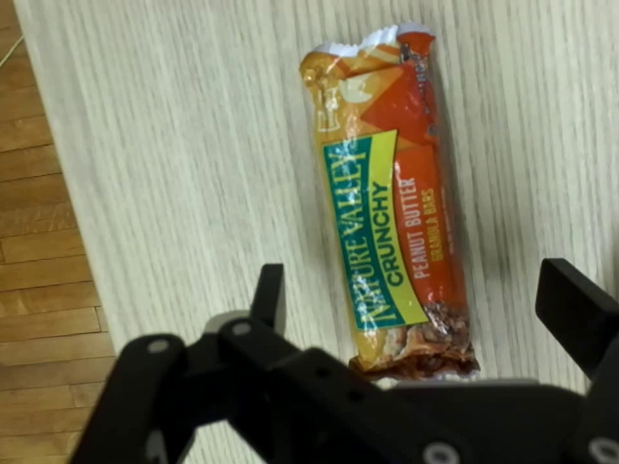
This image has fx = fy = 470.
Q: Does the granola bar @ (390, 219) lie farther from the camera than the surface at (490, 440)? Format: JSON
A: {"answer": true}
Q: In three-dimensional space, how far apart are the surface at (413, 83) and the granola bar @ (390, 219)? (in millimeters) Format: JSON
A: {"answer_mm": 44}
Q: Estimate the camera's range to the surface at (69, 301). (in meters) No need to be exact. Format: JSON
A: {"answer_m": 1.03}
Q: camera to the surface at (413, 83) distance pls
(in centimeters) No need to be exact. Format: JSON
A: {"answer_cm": 15}
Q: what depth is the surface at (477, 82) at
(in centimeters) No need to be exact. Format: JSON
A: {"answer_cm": 17}
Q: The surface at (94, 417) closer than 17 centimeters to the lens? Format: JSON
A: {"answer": true}
